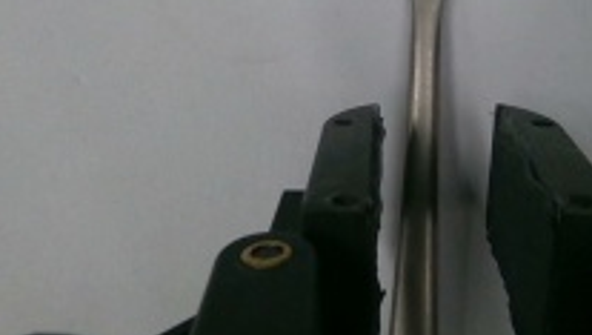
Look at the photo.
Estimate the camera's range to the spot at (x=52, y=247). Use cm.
12.8 centimeters

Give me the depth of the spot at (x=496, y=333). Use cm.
11.7 centimeters

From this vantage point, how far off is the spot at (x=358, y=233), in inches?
2.8 inches

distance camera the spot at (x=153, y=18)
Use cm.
12.0 centimeters

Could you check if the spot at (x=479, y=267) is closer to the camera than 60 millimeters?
Nope

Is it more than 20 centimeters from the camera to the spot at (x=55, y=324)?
Nope

